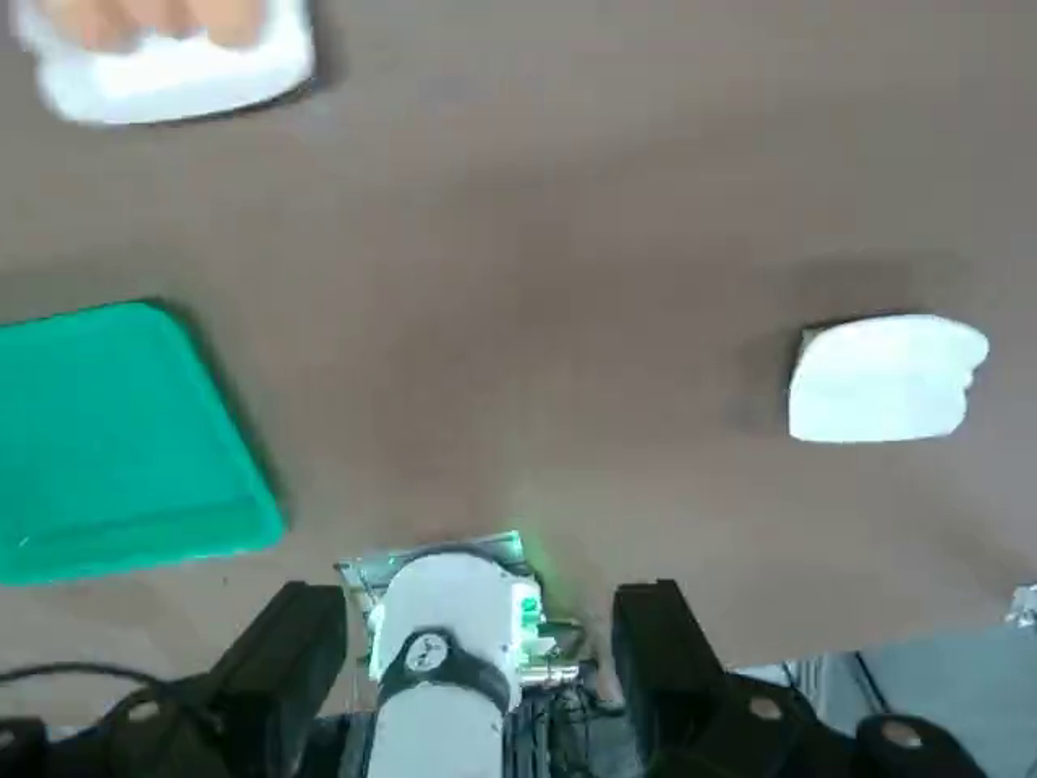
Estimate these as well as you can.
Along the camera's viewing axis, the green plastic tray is 57.3 cm out.
